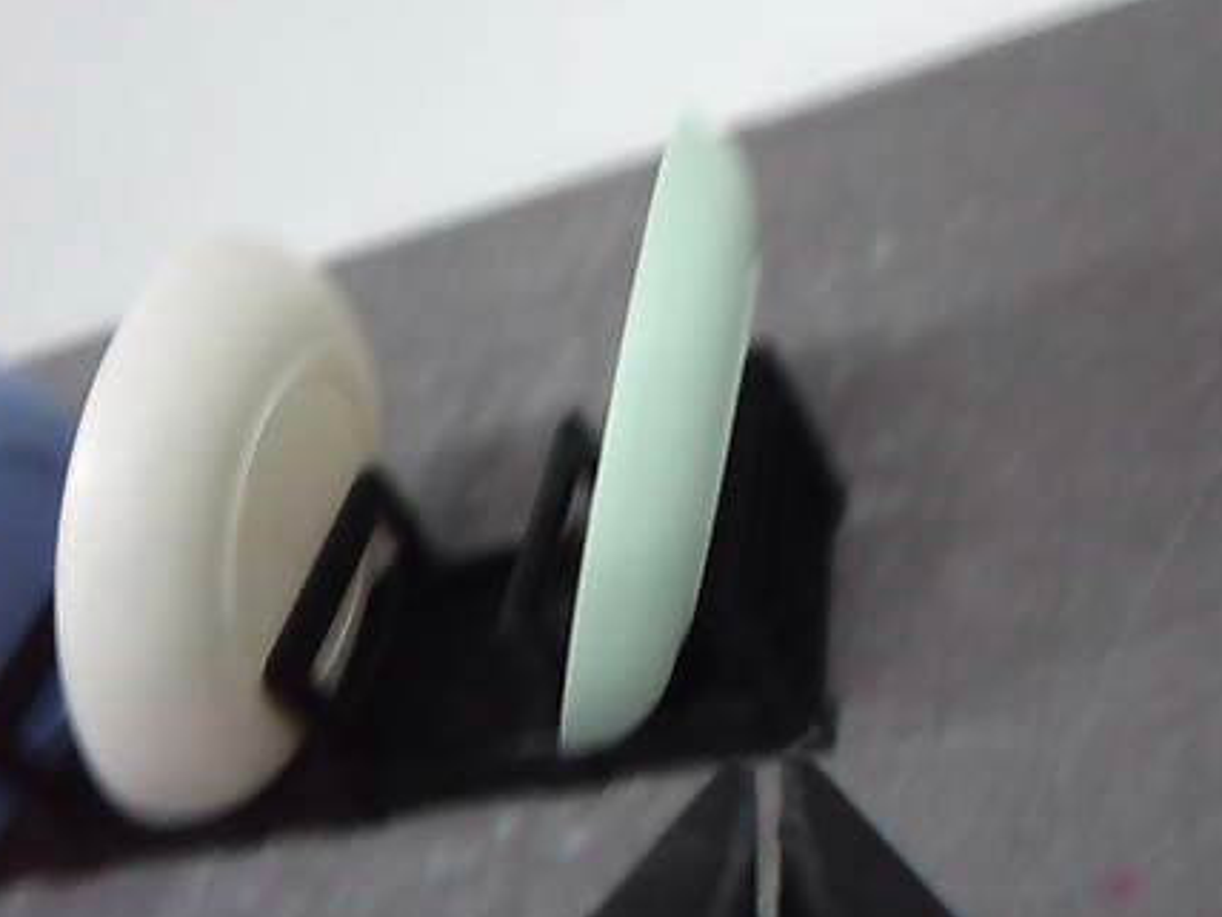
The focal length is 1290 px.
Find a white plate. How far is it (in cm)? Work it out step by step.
Position in the image: (229, 427)
Opposite edges: (128, 810), (277, 255)
Size in the image = sqrt((277 - 128)^2 + (810 - 255)^2) = 575 px
Real size: about 17.6 cm
Distance from the camera = focal length * real size / size in the image = 1290 * 17.6 / 575 = 39.5 cm
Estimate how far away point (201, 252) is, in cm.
38.7
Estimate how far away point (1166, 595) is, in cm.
39.3
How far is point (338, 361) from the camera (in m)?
0.447
